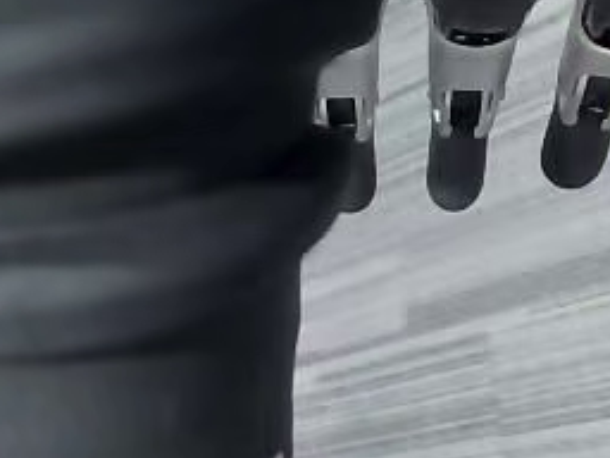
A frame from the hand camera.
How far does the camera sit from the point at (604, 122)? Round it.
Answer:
Approximately 16 centimeters
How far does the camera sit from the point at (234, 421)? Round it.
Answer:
Approximately 6 centimeters
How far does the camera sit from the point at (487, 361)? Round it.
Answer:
Approximately 66 centimeters
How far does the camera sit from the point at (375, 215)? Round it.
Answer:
Approximately 80 centimeters
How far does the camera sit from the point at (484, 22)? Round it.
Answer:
Approximately 13 centimeters
